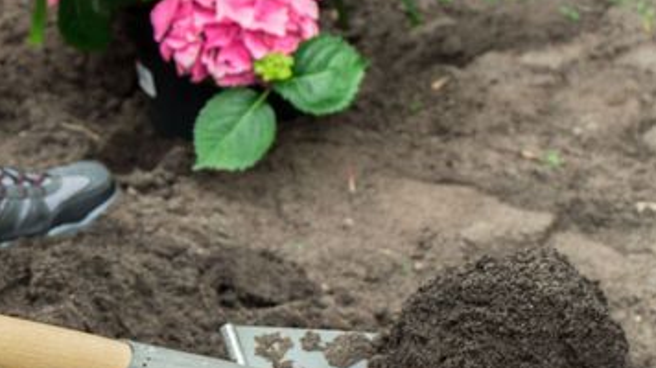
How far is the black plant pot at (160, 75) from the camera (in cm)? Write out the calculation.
Edge pixels: (125, 17), (202, 108)
Physical size ≈ 22.9 cm
Size in pixels = √((202 − 125)² + (108 − 17)²) = 119 px
Focal length ≈ 1720 px
Depth = focal length × physical size / size in pixels = 1720 × 22.9 / 119 = 331.0 cm
